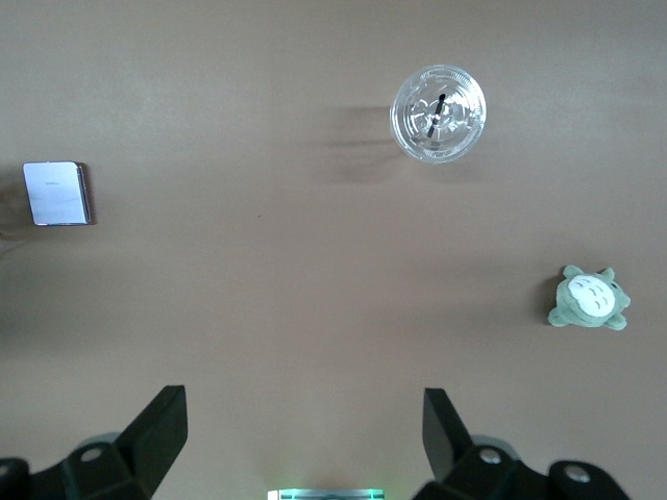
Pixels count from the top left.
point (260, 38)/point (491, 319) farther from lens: point (491, 319)
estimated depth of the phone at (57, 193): 54.6 cm
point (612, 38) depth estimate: 53.4 cm
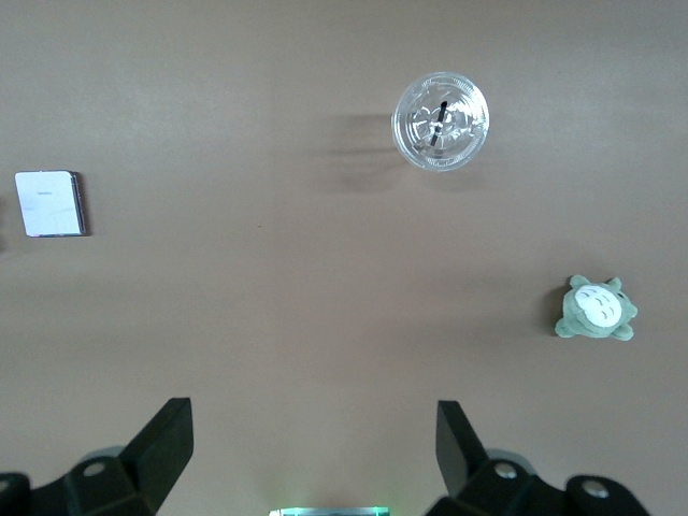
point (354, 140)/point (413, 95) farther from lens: point (354, 140)
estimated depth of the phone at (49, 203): 54.5 cm
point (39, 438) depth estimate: 63.0 cm
